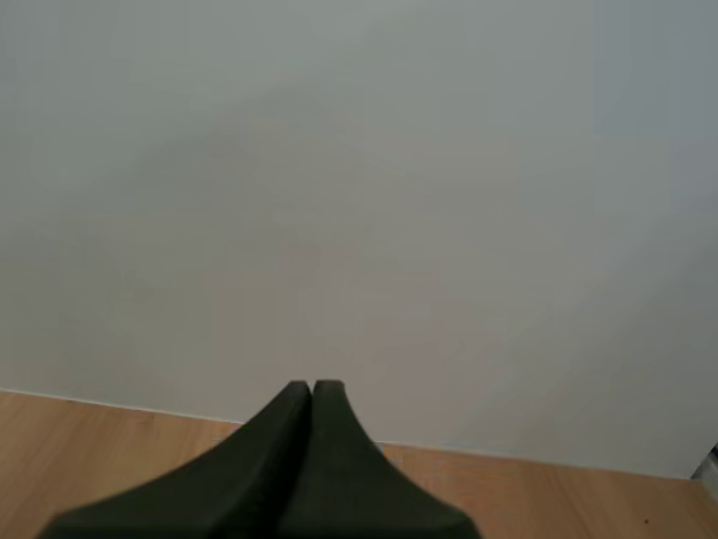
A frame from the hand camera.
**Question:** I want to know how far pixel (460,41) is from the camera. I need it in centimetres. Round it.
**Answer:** 33 cm

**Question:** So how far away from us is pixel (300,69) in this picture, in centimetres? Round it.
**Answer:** 33 cm

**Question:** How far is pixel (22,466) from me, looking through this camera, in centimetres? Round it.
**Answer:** 39 cm

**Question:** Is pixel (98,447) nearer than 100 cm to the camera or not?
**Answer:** Yes

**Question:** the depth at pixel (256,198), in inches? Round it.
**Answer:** 15 in

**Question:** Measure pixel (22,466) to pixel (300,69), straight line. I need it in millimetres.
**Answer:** 401 mm

